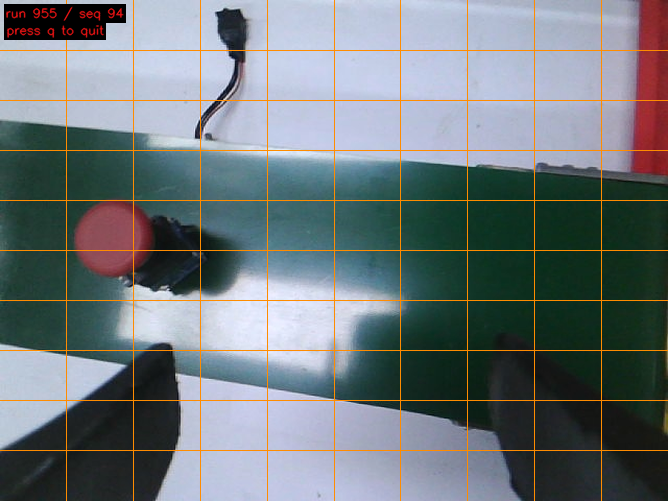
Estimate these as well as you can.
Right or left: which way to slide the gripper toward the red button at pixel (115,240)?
left
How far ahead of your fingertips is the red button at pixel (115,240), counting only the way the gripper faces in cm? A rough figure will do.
12
